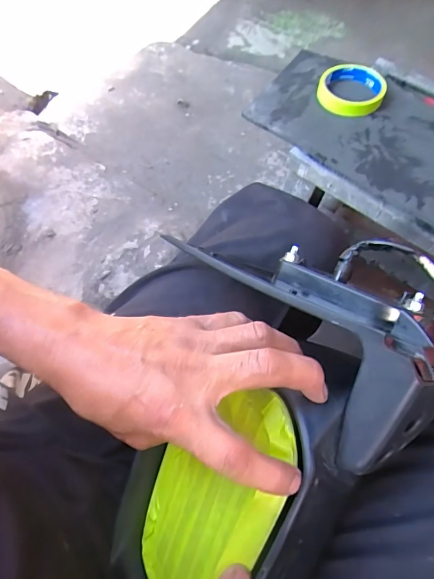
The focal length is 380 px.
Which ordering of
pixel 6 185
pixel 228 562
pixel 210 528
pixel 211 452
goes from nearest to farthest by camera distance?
pixel 211 452 < pixel 228 562 < pixel 210 528 < pixel 6 185

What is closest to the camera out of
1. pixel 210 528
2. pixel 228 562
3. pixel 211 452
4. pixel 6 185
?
pixel 211 452

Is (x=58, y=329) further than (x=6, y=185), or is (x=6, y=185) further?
(x=6, y=185)

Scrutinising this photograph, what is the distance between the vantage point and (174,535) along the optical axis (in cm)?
27.7

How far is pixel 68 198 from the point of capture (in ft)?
2.960

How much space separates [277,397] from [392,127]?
43.9 cm

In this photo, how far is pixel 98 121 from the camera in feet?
3.274

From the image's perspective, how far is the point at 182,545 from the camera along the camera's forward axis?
0.266m

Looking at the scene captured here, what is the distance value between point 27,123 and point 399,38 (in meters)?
1.047

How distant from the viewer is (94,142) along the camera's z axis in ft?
3.194

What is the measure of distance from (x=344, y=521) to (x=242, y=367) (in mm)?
156

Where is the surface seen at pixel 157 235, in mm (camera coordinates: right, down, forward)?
(-129, -115, 812)

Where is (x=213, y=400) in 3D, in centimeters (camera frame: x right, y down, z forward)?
(-0.2, 6.4, 21.8)

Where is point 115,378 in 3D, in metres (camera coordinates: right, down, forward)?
(-0.060, 0.053, 0.224)

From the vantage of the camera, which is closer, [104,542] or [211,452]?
[211,452]

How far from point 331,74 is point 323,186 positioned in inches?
7.04

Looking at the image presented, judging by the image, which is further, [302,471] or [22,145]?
[22,145]

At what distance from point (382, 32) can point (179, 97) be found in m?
0.601

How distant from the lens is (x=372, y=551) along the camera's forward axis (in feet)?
0.813

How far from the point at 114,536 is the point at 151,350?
168mm

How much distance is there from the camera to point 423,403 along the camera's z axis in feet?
0.735

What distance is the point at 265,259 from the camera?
35.1 centimetres

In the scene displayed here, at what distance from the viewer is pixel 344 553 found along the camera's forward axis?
25.7 cm
